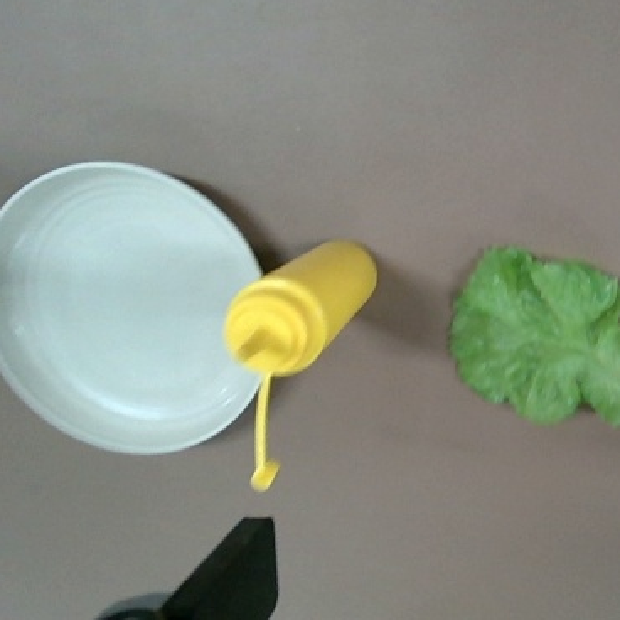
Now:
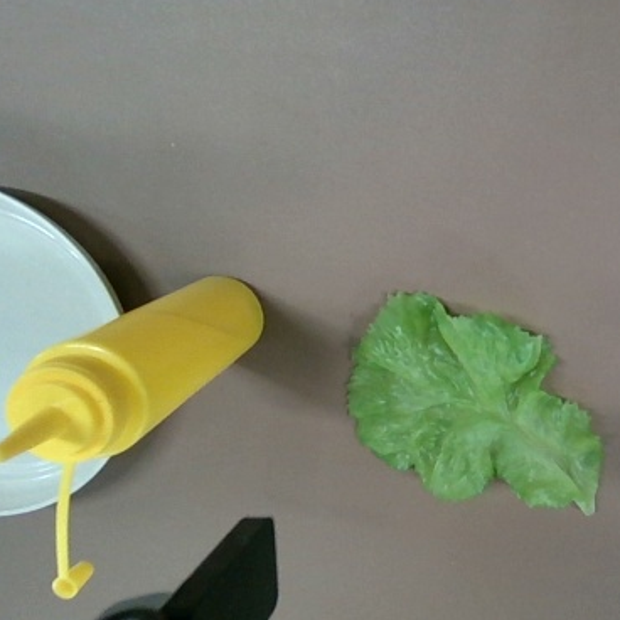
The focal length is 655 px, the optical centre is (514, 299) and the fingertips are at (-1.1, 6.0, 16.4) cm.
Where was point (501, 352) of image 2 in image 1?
[585, 293]
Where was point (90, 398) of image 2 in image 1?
[289, 320]
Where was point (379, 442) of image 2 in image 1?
[479, 378]
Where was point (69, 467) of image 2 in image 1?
[270, 379]
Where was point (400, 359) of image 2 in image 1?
[497, 303]
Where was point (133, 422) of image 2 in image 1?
[316, 343]
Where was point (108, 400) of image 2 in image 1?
[302, 322]
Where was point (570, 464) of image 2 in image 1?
out of view
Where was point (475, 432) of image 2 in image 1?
[564, 363]
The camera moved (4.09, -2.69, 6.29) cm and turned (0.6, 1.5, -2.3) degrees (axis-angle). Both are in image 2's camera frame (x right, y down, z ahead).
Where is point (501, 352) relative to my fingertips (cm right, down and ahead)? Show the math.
Match in image 1: (585, 293)
Lens distortion: small
With the camera's turn undone = (585, 293) rotated by (-0.6, -1.5, 2.3) degrees = (568, 302)
Disparity in x = 568 - 501 = 67 px
Pixels from centre = 568 - 514 = 54 px
Depth = (focal length * move right - pixels from centre * move ahead) / disparity = (655 * 4.09 - 54 * 6.29) / 67 = (2678.95 - 339.66) / 67 = 2339.29 / 67 = 34.9 cm
Right of the camera = (x - centre x) * depth / focal length = (501 - 514) * 34.9 / 655 = -0.7 cm
Down from the camera = (y - centre y) * depth / focal length = (352 - 299) * 34.9 / 655 = 2.8 cm
From the fingertips = (right, down, depth) - fingertips = (-0.7, 2.8, 34.9) - (-1.1, 6.0, 16.4) = (0.4, -3.2, 18.5) cm
If I closed now, would that point be between the fingertips? no
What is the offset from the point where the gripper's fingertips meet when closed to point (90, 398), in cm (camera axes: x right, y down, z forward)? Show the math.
Match in image 1: (289, 320)
Lens distortion: small
With the camera's turn undone = (289, 320) rotated by (-0.6, -1.5, 2.3) degrees = (269, 318)
Disparity in x = 269 - 90 = 179 px
Pixels from centre = 269 - 514 = -245 px
Depth = (focal length * move right - pixels from centre * move ahead) / disparity = (655 * 4.09 - (-245) * 6.29) / 179 = (2678.95 - (-1541.05)) / 179 = 4220 / 179 = 23.6 cm
Right of the camera ≈ -15.5 cm
Down from the camera ≈ 3.6 cm
From the fingertips = (right, down, depth) - fingertips = (-15.5, 3.6, 23.6) - (-1.1, 6.0, 16.4) = (-14.4, -2.4, 7.2) cm
If I closed now, would that point be between the fingertips? no
